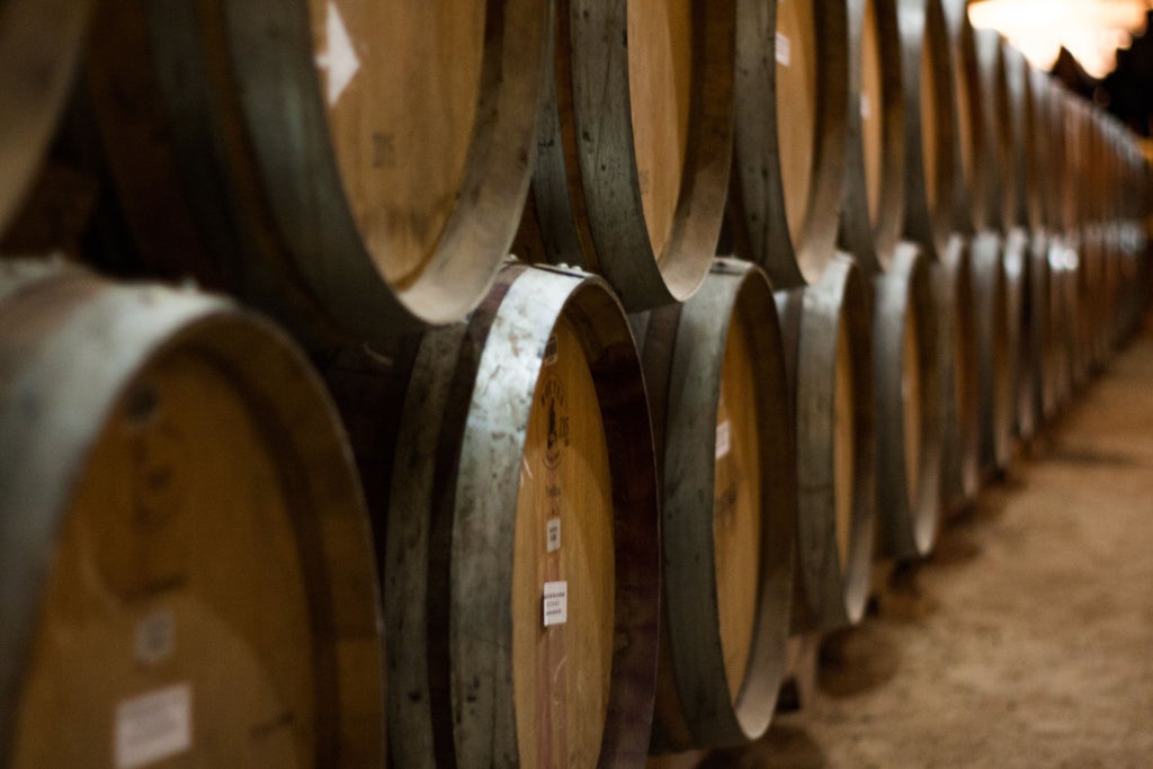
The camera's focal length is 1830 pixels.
The distance between the lens and the wine barrel seen at x=721, y=509 is 2.34 m.
